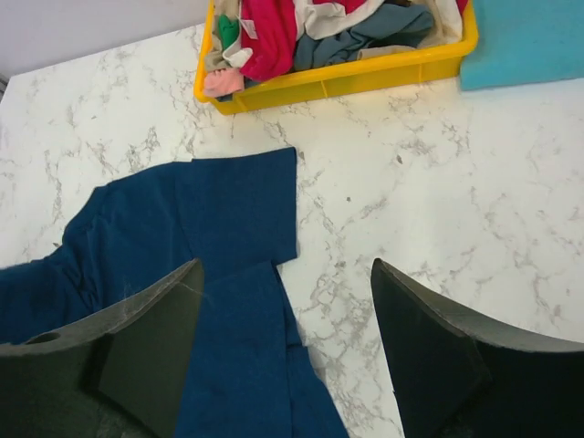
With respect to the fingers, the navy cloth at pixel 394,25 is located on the right.
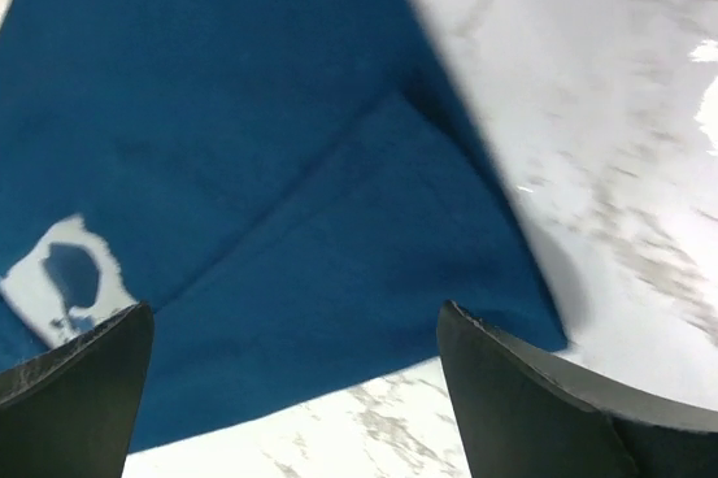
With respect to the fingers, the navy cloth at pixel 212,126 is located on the left.
